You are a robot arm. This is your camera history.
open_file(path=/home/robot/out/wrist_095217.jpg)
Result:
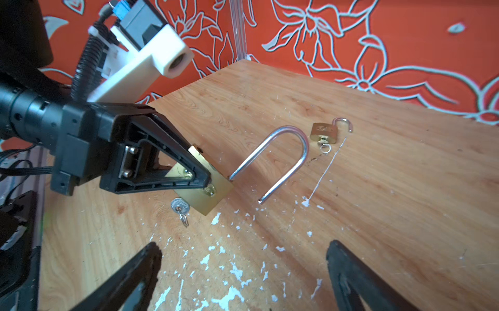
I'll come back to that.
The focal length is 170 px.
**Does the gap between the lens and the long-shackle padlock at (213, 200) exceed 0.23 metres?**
no

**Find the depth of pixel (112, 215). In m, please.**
about 0.301 metres

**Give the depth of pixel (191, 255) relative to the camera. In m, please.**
about 0.239 metres

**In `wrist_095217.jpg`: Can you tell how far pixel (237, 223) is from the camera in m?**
about 0.262 metres

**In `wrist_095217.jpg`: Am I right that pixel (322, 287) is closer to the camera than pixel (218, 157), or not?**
yes

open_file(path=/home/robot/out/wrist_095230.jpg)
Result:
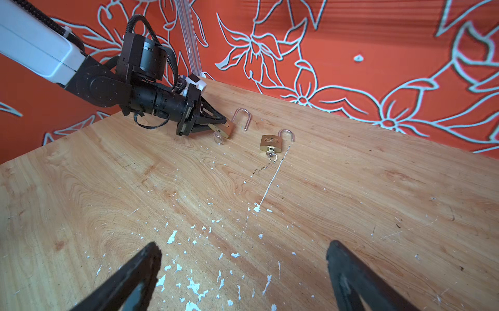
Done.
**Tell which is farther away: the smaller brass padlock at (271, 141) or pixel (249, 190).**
the smaller brass padlock at (271, 141)

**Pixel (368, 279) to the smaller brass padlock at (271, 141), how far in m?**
about 0.341 metres

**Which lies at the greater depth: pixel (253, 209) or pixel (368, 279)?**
pixel (253, 209)

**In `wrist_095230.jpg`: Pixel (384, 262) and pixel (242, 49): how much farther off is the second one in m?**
about 0.384 metres

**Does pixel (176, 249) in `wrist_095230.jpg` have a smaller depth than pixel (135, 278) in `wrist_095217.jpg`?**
no

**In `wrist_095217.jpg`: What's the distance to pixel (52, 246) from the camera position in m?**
about 0.276 metres

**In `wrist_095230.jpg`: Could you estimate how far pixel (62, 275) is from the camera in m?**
about 0.242 metres

